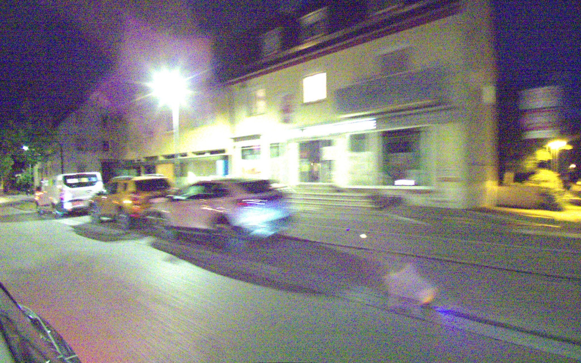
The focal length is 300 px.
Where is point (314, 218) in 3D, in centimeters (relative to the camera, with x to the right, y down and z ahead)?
(90, 116, 949)

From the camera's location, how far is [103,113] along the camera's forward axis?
119 feet

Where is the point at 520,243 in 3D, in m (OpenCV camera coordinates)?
(4.36, 1.13, 5.61)

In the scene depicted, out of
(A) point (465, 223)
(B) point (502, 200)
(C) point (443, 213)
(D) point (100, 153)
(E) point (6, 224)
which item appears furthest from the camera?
(D) point (100, 153)

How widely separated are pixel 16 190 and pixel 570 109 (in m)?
65.7

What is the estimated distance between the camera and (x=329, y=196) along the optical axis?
1260cm

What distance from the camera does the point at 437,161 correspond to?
36.0 ft

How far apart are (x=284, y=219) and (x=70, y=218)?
11430 mm

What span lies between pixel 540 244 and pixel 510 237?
0.60 m

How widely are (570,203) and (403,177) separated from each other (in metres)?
11.9

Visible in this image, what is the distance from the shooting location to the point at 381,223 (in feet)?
26.6

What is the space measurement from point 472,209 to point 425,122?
335 cm

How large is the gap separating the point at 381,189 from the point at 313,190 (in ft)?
9.84

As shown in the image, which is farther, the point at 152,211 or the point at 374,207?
the point at 374,207

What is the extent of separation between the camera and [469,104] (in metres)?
11.7

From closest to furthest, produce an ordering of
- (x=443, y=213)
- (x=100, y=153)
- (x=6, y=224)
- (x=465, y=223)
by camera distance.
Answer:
1. (x=465, y=223)
2. (x=443, y=213)
3. (x=6, y=224)
4. (x=100, y=153)

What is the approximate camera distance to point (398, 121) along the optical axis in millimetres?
11643

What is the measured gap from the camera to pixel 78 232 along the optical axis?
9.19 metres

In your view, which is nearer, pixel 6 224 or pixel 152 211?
pixel 152 211

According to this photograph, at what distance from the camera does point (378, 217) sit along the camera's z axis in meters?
9.11

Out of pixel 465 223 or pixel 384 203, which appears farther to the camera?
pixel 384 203

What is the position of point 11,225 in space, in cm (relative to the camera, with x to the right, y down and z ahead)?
(-1033, 166, 1135)

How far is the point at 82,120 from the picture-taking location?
3463cm
